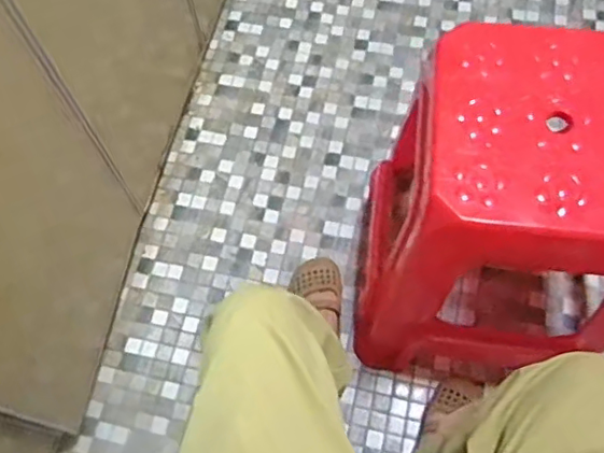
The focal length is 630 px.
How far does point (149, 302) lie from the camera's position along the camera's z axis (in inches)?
45.26

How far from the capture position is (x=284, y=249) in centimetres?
117.9

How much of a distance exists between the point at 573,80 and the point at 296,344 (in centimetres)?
45.9

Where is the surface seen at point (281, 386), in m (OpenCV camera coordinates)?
(-0.020, 0.157, 0.618)

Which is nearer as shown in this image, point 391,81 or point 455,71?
point 455,71

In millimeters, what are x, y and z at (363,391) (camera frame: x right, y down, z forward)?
(103, 277, 1066)

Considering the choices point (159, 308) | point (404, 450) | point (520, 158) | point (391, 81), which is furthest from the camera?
point (391, 81)

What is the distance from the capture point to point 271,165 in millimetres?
1262

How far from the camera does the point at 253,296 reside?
674 millimetres

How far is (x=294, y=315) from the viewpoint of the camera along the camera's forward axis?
68.9cm

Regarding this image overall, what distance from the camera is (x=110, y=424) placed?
1062 millimetres

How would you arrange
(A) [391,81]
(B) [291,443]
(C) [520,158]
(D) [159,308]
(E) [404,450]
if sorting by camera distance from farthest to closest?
1. (A) [391,81]
2. (D) [159,308]
3. (E) [404,450]
4. (C) [520,158]
5. (B) [291,443]

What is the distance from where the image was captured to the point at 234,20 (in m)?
1.414

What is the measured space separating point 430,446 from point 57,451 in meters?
0.595

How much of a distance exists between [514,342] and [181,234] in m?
0.629

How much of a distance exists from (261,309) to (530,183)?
331 mm

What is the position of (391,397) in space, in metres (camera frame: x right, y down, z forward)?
(0.150, 0.287, 1.063)

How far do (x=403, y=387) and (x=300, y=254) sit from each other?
0.298 meters

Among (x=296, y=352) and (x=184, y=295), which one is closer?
(x=296, y=352)

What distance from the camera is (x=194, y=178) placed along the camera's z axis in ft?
4.103

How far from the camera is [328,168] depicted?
125.4cm

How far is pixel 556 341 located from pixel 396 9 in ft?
2.734

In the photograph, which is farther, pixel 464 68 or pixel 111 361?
pixel 111 361
